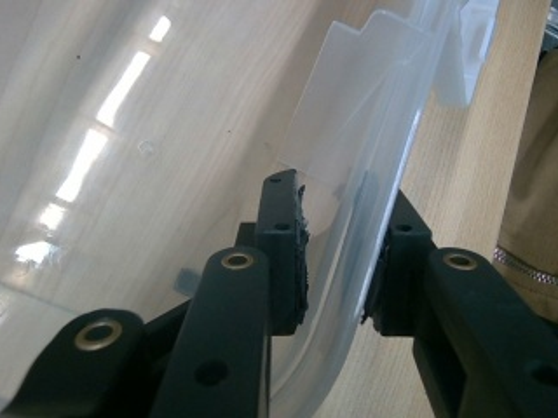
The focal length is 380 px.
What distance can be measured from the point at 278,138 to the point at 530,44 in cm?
16.7

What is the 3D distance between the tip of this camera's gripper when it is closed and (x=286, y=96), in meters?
0.092

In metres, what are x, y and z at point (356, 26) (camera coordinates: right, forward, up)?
(0.042, 0.200, 0.097)

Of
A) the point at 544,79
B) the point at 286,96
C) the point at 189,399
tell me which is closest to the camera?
the point at 189,399

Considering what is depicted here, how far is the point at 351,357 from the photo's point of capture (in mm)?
162

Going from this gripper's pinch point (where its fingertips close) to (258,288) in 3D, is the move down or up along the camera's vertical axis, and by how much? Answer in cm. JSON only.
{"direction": "down", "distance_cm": 1.9}

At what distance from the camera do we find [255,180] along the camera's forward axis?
172 millimetres

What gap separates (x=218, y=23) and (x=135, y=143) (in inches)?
2.90

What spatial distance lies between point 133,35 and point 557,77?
11.30 inches

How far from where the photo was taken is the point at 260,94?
18.2 centimetres

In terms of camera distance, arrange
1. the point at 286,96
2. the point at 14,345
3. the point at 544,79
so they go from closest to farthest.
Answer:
the point at 14,345 → the point at 286,96 → the point at 544,79

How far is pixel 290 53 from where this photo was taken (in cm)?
19.0

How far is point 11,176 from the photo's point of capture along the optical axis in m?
0.158

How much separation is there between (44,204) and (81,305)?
0.044 m

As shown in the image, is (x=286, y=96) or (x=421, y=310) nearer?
(x=421, y=310)

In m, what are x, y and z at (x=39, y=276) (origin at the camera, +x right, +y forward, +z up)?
(-0.093, 0.152, -0.026)

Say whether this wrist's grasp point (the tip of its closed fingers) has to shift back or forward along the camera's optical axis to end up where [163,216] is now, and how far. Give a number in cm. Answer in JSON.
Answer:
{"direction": "forward", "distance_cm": 5.6}

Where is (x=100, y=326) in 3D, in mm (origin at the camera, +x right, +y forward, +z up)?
(-29, 63, -19)

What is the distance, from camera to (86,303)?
152 millimetres

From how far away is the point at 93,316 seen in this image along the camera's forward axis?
65mm

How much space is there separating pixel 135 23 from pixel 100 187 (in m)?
0.081

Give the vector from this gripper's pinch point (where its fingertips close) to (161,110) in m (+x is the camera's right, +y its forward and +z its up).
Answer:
(-0.063, 0.066, 0.040)

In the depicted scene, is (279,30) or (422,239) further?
(279,30)

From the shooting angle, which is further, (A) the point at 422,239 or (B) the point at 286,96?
(B) the point at 286,96

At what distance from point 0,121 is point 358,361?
18.2cm

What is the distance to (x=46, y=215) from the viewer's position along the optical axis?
0.515 feet

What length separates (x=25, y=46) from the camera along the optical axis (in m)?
0.171
